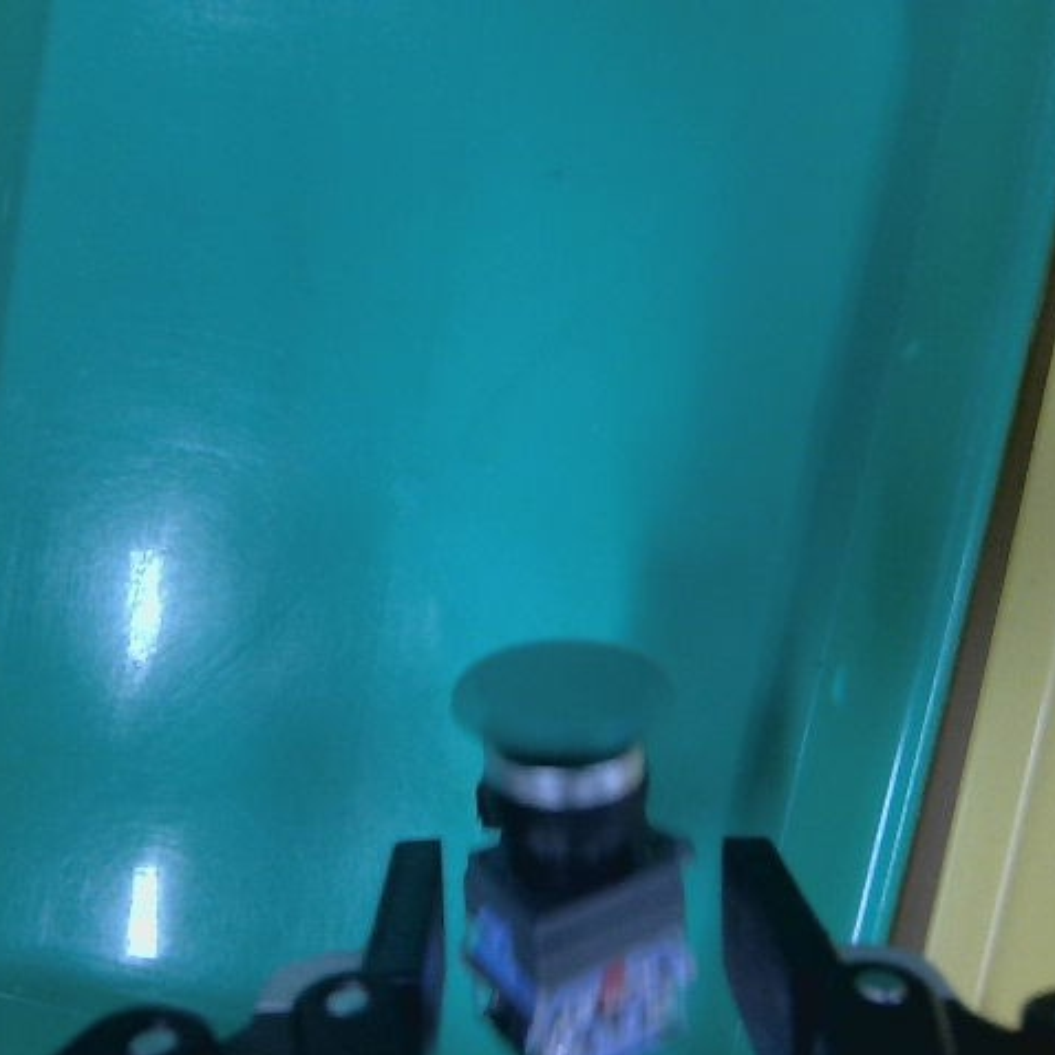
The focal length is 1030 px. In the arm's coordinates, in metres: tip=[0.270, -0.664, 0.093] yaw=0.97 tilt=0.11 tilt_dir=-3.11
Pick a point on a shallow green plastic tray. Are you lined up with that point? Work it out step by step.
Shallow green plastic tray: pixel (316, 354)
Spot straight below the gripper: (580, 849)
Offset right in the picture ≈ -0.060 m
Offset up in the picture ≈ 0.098 m
Picture right, in the arm's axes = (cos(yaw), sin(yaw)) = (cos(0.97), sin(0.97)) = (0.565, 0.825)
Picture up, in the arm's axes = (-sin(yaw), cos(yaw)) = (-0.825, 0.565)
Move = offset right × picture right + offset up × picture up = -0.060 × (0.565, 0.825) + 0.098 × (-0.825, 0.565) = (-0.115, 0.006) m
Target = tip + move = (0.270, -0.664) + (-0.115, 0.006) = (0.155, -0.658) m
Length of the move = √((-0.115)² + 0.006²) = 0.115 m
Lined up (within 0.02 m)? 0.115 ≥ 0.02, so no
